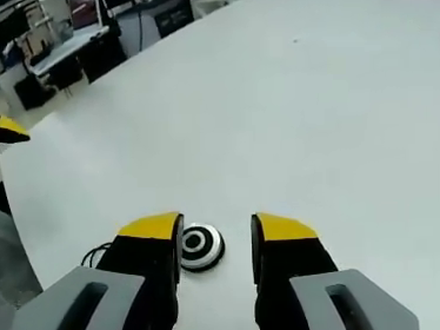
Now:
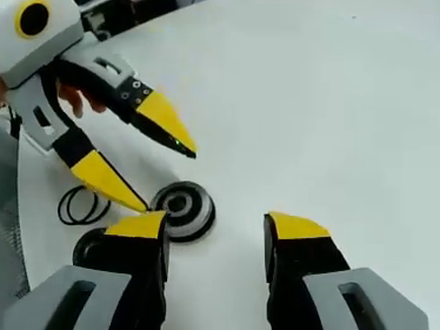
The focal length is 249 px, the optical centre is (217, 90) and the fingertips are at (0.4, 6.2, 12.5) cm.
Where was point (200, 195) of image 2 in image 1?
[210, 231]
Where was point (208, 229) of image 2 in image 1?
[219, 258]
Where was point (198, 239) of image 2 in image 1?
[213, 269]
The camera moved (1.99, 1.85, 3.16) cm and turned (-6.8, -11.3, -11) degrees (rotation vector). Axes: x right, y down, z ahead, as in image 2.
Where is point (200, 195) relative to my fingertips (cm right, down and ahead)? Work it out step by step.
In image 1: (210, 231)
Lens distortion: too large to triangulate
Depth ≈ 14.6 cm
Right of the camera ≈ -1.1 cm
Down from the camera ≈ 6.5 cm
From the fingertips = (right, down, depth) - fingertips = (-1.1, 6.5, 14.6) - (0.4, 6.2, 12.5) = (-1.5, 0.3, 2.1) cm
Between the fingers? no
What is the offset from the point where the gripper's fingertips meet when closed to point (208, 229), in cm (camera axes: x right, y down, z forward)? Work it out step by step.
In image 1: (219, 258)
Lens distortion: too large to triangulate
Depth ≈ 14.5 cm
Right of the camera ≈ -0.6 cm
Down from the camera ≈ 9.1 cm
From the fingertips = (right, down, depth) - fingertips = (-0.6, 9.1, 14.5) - (0.4, 6.2, 12.5) = (-1.0, 2.9, 2.0) cm
Between the fingers? no
